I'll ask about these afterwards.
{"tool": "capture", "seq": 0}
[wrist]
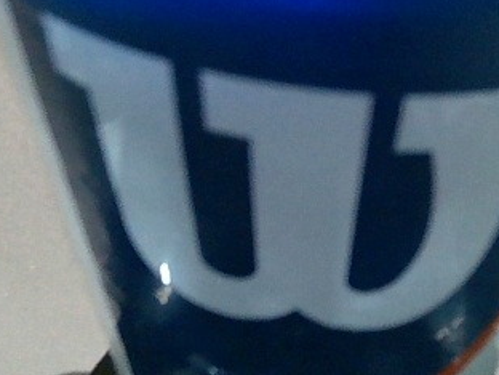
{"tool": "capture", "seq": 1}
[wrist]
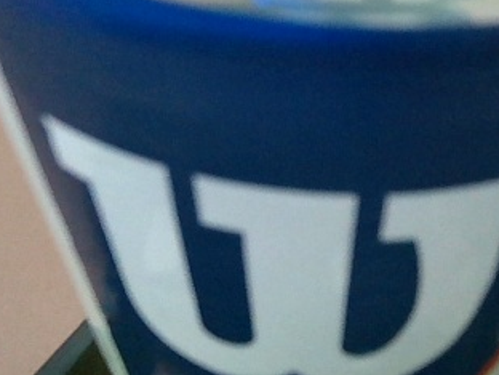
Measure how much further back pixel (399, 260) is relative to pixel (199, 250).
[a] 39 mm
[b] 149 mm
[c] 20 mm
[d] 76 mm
c
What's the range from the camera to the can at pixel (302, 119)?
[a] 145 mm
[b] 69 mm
a
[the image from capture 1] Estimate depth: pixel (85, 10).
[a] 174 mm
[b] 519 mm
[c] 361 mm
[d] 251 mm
a
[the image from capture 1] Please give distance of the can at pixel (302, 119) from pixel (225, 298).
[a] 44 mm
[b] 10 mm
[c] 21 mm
a
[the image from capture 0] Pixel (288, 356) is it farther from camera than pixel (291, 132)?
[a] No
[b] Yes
a
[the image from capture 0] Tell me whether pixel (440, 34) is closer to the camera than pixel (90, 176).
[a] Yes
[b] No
a
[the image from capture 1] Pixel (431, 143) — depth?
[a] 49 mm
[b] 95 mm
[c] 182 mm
c
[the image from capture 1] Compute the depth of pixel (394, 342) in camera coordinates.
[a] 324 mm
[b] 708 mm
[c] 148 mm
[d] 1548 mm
c
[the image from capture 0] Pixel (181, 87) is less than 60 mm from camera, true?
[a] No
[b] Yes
a
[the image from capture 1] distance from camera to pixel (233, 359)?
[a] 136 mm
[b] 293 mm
a
